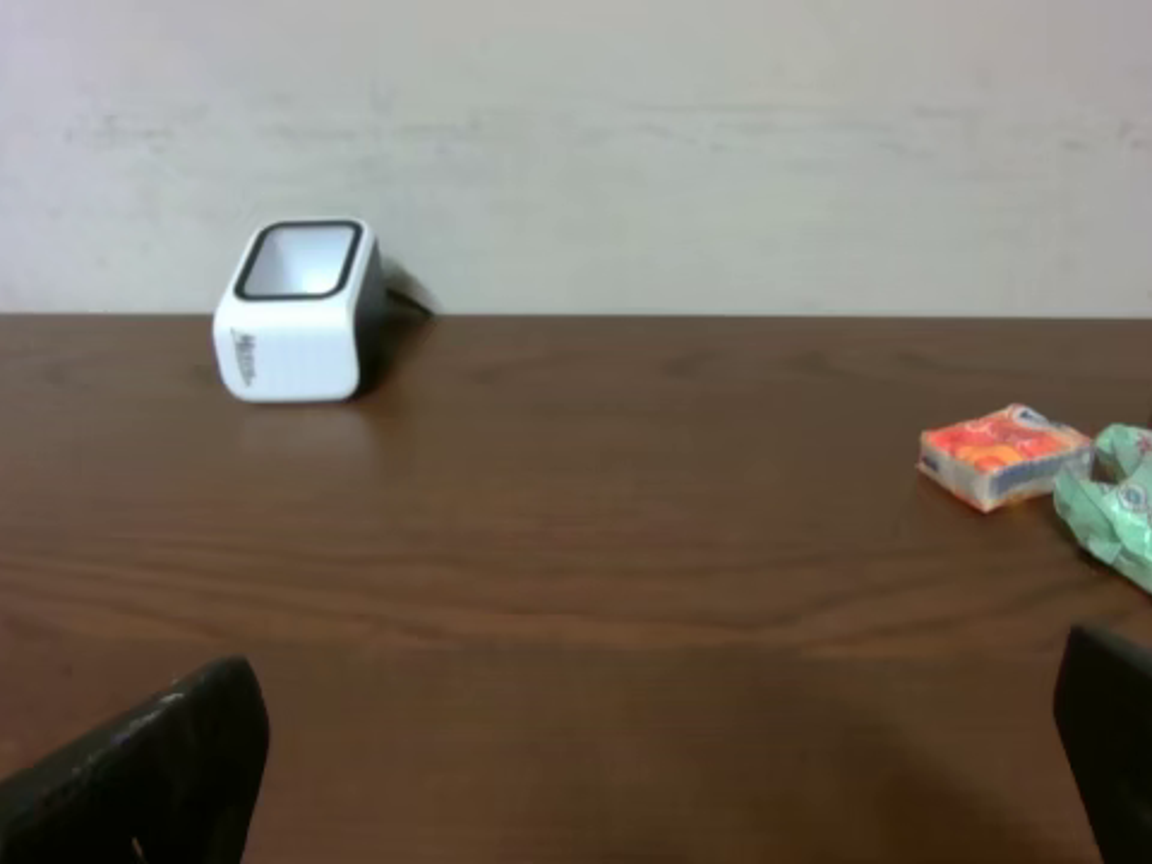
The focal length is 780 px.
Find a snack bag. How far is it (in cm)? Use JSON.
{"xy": [992, 457], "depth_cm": 39.2}
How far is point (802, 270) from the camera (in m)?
0.587
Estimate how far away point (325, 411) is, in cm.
49.6
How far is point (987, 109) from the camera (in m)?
0.525
